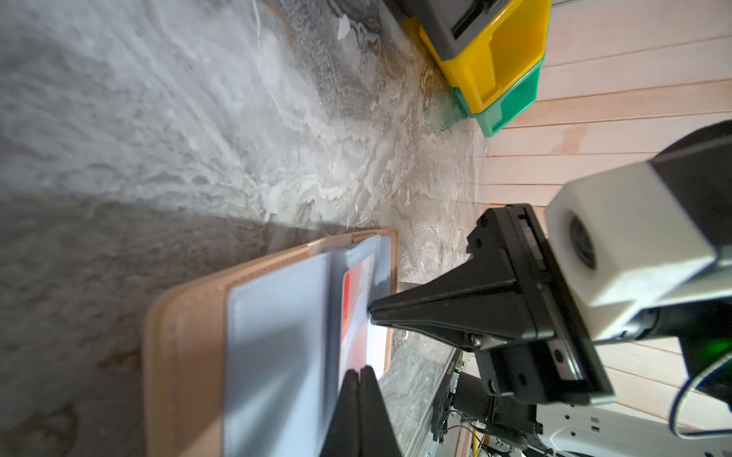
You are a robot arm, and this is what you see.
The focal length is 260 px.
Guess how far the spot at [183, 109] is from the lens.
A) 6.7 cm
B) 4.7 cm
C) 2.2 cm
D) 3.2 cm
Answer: A)
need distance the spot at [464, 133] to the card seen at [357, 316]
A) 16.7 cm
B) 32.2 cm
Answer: B)
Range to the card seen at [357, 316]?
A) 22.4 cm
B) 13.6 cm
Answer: B)
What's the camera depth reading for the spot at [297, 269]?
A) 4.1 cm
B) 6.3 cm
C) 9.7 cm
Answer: C)
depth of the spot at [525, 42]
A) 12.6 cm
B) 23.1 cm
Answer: B)
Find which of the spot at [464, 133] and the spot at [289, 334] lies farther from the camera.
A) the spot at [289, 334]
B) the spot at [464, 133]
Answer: B)
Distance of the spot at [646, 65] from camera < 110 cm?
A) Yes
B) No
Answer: A)
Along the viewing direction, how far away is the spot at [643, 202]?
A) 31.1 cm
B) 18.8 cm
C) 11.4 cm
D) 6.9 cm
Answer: D)
